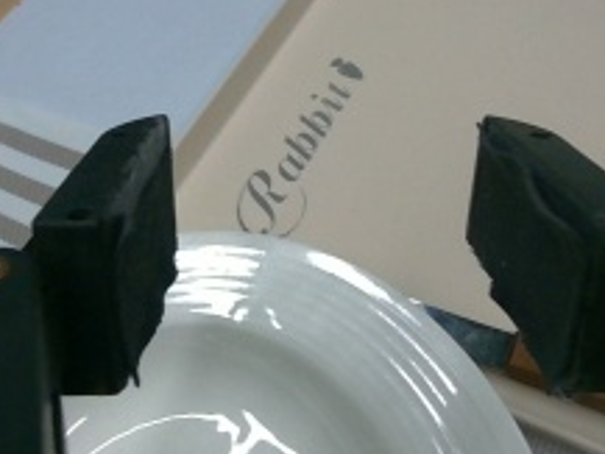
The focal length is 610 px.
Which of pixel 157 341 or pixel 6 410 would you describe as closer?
pixel 6 410

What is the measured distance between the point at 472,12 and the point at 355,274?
0.165 meters

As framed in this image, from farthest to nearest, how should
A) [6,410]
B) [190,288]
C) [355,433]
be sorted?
1. [190,288]
2. [355,433]
3. [6,410]

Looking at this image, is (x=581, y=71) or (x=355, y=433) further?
(x=581, y=71)

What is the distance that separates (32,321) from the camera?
66mm

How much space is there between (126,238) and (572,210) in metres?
0.060

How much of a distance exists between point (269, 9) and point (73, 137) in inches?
4.96

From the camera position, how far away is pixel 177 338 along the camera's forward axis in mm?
201

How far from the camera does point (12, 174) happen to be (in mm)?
305

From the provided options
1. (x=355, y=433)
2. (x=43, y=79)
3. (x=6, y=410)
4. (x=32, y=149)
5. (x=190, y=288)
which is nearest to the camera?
(x=6, y=410)

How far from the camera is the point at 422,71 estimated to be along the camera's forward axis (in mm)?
269

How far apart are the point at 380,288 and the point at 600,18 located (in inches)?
6.79

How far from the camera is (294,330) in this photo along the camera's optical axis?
18.5cm

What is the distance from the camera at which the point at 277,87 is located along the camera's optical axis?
0.286m

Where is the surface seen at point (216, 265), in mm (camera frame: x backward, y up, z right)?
(-201, -13, -29)

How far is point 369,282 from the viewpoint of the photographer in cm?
18.0

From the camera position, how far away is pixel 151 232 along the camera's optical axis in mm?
93

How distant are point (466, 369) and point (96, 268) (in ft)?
0.369

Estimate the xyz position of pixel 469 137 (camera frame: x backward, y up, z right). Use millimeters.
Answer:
(-242, 36, 67)

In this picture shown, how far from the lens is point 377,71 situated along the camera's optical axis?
0.276m

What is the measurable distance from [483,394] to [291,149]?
0.140 metres

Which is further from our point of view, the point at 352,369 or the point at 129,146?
the point at 352,369

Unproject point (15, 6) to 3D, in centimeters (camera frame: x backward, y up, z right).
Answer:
(-40.8, 15.5, -20.2)
